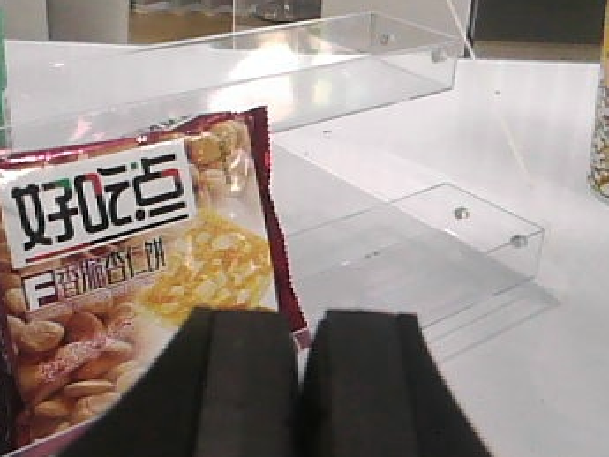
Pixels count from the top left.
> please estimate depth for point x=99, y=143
roughly 34.9 centimetres
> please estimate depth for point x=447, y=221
roughly 58.2 centimetres
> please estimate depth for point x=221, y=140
roughly 37.5 centimetres
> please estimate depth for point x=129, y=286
roughly 35.3 centimetres
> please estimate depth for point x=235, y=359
roughly 10.3 centimetres
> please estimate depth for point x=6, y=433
roughly 33.7 centimetres
